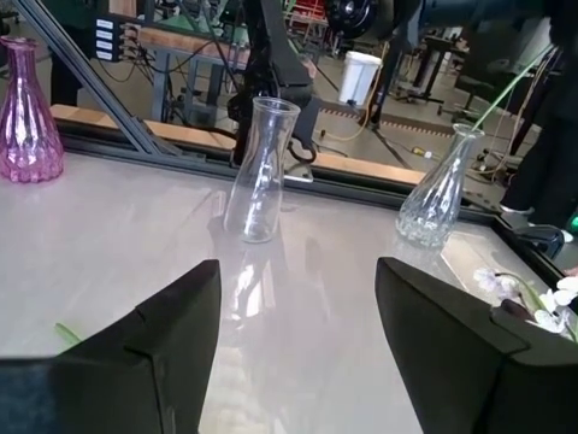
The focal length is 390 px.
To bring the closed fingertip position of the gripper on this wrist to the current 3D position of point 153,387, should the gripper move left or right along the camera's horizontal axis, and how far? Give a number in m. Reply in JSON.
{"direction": "left", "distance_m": 0.022}

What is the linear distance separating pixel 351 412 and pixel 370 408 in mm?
16

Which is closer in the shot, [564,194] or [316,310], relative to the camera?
[316,310]

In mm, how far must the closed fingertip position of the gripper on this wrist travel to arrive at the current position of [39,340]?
235

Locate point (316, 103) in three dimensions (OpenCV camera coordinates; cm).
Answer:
(3.5, -15.1, 52.4)

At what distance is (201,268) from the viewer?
9.9cm

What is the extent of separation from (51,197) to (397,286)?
0.420 metres

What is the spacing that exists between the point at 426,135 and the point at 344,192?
13.259 feet

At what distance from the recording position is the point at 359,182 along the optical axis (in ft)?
1.979

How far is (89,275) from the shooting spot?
31.9 cm

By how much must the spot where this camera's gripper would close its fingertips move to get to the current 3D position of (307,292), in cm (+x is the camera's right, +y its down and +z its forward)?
(1.6, 5.3, 26.2)

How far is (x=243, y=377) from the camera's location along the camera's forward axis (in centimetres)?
27.3

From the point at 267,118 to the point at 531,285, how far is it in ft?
1.190

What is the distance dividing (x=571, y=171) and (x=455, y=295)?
3.081 meters

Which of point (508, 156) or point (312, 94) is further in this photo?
point (508, 156)

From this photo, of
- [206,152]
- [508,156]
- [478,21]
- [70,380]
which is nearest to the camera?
[70,380]

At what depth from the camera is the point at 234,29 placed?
5.743 feet

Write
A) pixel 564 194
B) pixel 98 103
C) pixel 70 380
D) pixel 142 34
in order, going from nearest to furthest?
pixel 70 380 → pixel 98 103 → pixel 142 34 → pixel 564 194

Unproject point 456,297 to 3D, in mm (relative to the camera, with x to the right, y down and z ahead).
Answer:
(34, 16, 83)

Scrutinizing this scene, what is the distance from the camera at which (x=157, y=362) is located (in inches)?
2.38

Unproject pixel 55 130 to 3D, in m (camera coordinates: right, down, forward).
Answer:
(-0.268, -0.099, 0.427)

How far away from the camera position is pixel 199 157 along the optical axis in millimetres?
528

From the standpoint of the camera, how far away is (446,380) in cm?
7.5

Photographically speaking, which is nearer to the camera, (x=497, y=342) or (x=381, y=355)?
(x=497, y=342)

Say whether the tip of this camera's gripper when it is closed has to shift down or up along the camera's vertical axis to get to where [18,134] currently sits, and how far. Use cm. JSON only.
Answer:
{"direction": "up", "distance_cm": 10.6}

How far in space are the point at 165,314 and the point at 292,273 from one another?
1.059 ft

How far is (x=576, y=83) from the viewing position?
2420mm
